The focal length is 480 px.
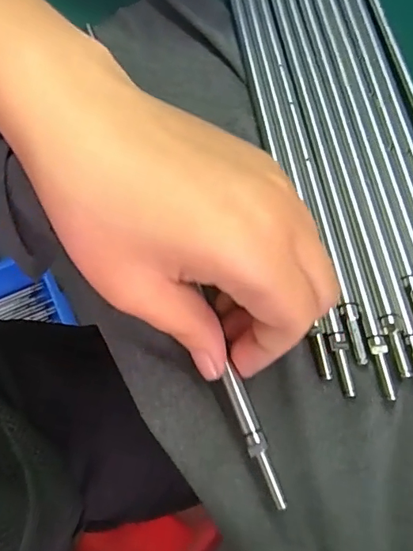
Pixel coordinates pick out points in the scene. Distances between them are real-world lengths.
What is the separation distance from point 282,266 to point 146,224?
42 millimetres

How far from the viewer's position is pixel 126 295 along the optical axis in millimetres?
160

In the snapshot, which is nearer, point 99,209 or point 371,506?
point 99,209

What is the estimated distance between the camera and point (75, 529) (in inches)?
14.49

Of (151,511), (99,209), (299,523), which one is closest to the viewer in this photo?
(99,209)

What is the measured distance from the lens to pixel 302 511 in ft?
0.572

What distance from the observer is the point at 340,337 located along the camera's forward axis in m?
0.206

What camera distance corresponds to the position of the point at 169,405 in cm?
19.2

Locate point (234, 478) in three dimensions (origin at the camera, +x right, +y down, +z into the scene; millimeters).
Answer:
(11, 78, 182)

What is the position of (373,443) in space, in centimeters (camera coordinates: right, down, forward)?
(6.7, 6.8, 19.0)

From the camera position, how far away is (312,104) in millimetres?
264

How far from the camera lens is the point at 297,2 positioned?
304 mm

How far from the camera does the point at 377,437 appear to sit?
19.1 cm

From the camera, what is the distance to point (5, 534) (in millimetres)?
266

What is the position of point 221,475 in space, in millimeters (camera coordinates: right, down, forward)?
(6, 77, 183)

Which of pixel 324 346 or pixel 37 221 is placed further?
pixel 37 221

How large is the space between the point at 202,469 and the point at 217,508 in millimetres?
15

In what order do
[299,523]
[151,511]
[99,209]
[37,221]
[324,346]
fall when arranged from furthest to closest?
1. [151,511]
2. [37,221]
3. [324,346]
4. [299,523]
5. [99,209]

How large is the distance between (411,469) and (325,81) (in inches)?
8.03

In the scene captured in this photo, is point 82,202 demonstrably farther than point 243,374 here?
No

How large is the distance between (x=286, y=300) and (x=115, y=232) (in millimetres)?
57

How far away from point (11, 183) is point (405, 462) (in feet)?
0.758

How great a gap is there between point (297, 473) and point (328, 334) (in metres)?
0.059
